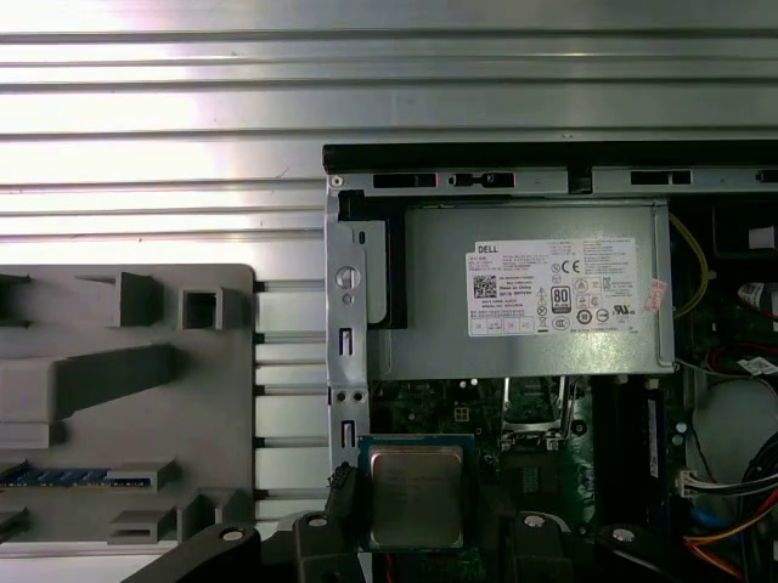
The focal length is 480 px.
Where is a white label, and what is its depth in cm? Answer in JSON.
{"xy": [541, 286], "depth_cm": 21.6}
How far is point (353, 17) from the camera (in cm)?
38.0
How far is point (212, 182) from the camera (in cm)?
37.4
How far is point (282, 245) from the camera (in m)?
0.37
